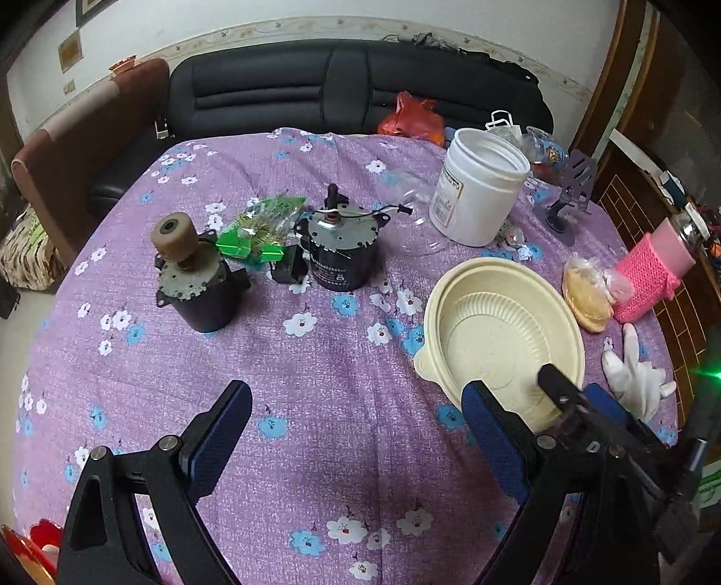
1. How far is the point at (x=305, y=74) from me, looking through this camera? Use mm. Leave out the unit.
892
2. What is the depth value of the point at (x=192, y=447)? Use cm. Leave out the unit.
6.4
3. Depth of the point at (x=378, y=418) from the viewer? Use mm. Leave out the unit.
184
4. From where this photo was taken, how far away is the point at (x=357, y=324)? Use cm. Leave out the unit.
22.8
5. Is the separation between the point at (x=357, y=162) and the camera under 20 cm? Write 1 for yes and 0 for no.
0
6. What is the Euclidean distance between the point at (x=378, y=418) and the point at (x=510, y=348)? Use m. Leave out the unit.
0.135
